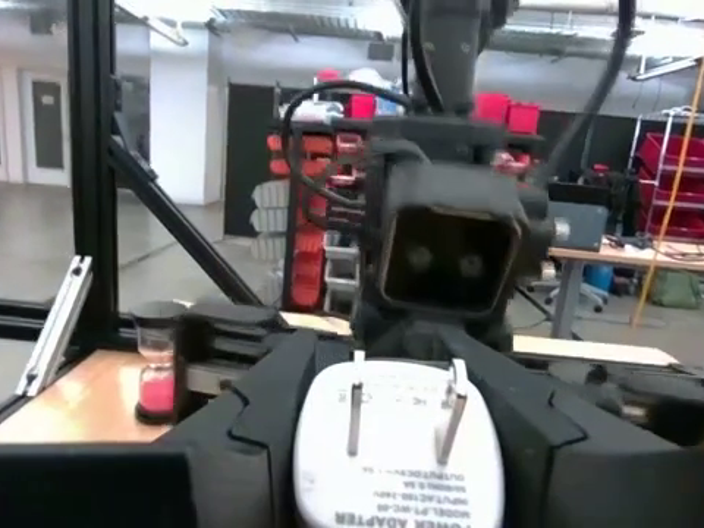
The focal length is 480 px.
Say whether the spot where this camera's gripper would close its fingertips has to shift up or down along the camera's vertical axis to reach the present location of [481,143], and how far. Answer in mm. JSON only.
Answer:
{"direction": "up", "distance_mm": 76}

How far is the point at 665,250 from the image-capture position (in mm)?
2125

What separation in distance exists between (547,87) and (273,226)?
3415 mm

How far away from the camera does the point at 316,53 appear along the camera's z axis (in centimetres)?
467.8

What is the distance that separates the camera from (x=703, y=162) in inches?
157.95

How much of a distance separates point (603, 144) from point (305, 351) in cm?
498.0

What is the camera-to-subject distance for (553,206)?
77.93 inches

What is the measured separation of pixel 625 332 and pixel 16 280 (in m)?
3.73

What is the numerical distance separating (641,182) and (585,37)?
172.2 centimetres

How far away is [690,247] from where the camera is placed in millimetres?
2267

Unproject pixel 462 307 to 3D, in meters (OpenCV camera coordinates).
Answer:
(0.041, 0.016, 0.177)

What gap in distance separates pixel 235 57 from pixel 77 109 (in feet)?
15.36

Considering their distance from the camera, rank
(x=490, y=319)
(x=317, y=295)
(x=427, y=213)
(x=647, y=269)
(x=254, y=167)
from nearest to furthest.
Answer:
(x=427, y=213) < (x=490, y=319) < (x=647, y=269) < (x=317, y=295) < (x=254, y=167)

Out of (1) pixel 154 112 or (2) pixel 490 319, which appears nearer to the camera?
(2) pixel 490 319

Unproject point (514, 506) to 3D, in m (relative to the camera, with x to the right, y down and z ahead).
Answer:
(0.024, 0.036, 0.071)

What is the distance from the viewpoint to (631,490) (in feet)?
0.16

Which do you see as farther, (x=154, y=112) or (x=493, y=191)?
(x=154, y=112)

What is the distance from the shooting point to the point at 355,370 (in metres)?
0.07

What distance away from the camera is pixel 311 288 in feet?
8.20

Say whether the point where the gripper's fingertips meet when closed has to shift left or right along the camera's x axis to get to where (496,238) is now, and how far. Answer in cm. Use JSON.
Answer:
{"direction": "right", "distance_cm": 4.3}

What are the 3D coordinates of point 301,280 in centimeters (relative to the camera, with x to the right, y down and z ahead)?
(-27.1, 9.0, 250.7)

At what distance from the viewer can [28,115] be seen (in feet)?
13.92

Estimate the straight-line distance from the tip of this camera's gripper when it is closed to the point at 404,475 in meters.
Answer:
0.05

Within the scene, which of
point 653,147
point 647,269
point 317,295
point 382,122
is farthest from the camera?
point 653,147

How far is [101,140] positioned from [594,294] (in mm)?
3695

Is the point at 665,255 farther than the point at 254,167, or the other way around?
the point at 254,167

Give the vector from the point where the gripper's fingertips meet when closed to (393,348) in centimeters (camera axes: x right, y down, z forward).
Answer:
(1.0, 1.2, 6.6)
